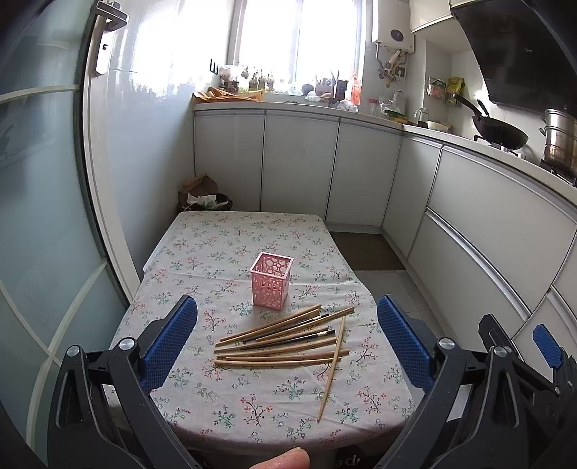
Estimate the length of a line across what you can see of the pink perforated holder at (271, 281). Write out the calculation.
Actual span ~ 12.3 cm
Opposite edges: (264, 307), (273, 253)
Span in the image = sqrt((273 - 264)**2 + (307 - 253)**2) = 55 px
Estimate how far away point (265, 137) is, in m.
1.10
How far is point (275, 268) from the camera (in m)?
0.51
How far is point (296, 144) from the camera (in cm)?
113.0
